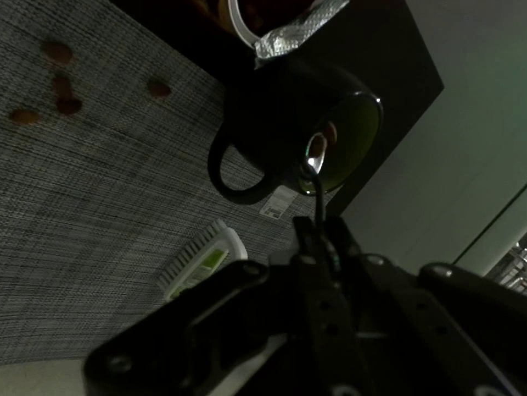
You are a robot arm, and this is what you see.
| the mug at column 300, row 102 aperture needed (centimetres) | 11 |
